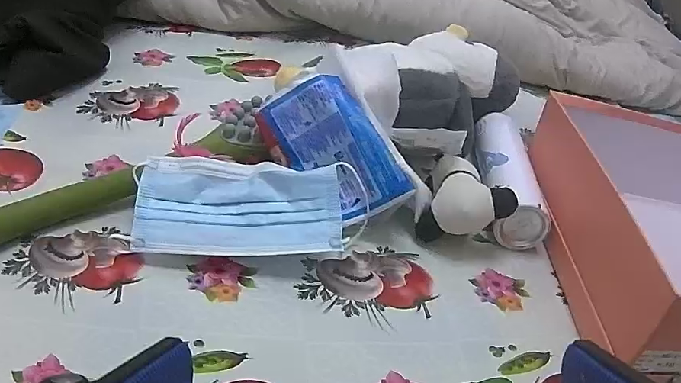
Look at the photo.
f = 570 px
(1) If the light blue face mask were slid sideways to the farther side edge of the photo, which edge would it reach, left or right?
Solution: right
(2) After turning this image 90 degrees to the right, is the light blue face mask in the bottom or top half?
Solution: top
